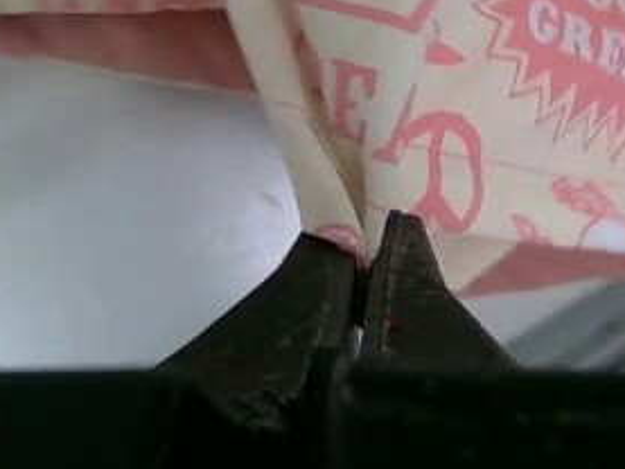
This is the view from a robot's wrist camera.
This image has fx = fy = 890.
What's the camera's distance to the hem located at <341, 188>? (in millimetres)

It's about 123 mm away.

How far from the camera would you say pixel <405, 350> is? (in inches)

Around 3.4 in.

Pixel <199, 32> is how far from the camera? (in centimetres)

Depth: 21.0 cm.

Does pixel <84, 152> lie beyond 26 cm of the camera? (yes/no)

no

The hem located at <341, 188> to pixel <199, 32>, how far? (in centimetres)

Close to 10.1 cm.

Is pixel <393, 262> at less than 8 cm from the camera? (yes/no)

no

